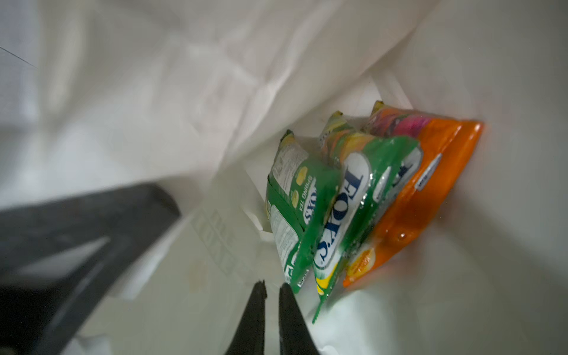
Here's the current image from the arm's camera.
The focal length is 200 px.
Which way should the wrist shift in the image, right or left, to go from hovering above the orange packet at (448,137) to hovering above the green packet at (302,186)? left
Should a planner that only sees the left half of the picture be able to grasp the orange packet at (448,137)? no
